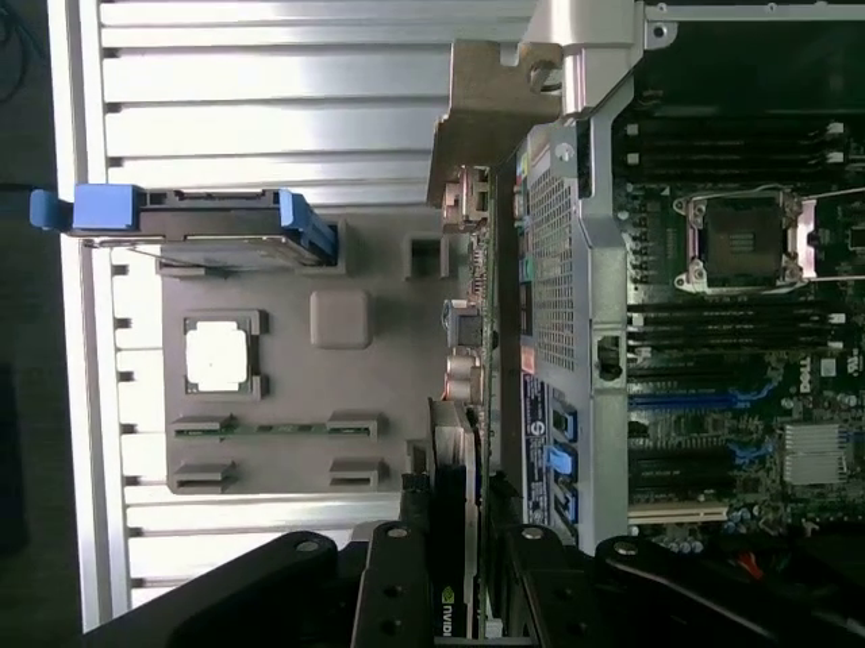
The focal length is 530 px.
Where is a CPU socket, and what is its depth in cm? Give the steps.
Location: (746, 236)
Endpoints: (687, 243), (807, 240)
Apparent size = √((807 − 687)² + (243 − 240)²) = 120 px
Actual size ≈ 8.6 cm
Depth = focal length × actual size / apparent size = 530 × 8.6 / 120 = 38.0 cm
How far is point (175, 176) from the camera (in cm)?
39.8
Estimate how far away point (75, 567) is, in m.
1.31
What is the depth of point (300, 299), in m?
0.39
